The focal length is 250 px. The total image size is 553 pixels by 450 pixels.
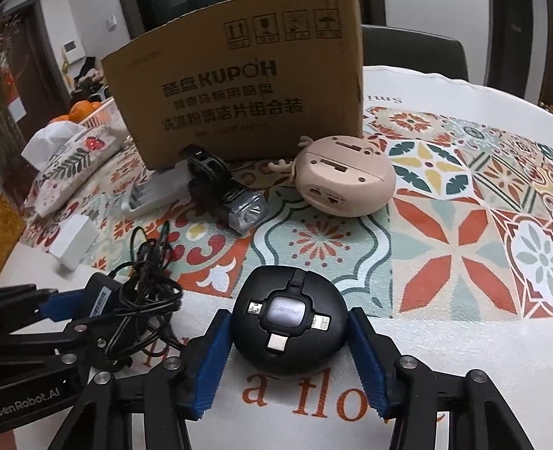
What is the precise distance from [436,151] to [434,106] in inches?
5.96

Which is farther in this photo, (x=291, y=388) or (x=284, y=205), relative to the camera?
(x=284, y=205)

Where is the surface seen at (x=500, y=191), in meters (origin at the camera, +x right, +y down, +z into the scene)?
(0.200, -0.037, 0.160)

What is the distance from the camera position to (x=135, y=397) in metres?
0.058

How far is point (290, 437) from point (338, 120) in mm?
210

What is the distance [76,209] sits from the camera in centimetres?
26.9

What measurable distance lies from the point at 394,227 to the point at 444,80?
511 mm

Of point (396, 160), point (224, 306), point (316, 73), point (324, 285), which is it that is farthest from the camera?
point (396, 160)

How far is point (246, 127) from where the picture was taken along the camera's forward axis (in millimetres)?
206

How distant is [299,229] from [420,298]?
0.289ft

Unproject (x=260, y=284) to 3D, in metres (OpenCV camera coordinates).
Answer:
(-0.007, 0.027, 0.112)

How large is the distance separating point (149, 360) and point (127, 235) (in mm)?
123

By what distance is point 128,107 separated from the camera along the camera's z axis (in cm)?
20.0

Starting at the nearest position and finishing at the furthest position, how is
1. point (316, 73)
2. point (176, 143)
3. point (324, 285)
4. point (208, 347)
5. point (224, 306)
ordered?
point (208, 347) < point (324, 285) < point (224, 306) < point (316, 73) < point (176, 143)

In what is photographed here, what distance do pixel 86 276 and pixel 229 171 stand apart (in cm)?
16.0

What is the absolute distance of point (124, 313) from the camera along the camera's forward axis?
109mm

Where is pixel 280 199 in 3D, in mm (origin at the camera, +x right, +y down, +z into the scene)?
(3, -19, 191)

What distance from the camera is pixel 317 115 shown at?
0.186m

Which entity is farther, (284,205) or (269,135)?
(269,135)

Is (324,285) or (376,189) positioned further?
(376,189)

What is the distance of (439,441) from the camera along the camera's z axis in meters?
0.064

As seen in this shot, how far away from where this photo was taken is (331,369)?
0.104 m

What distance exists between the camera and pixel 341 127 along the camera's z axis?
19.0 cm
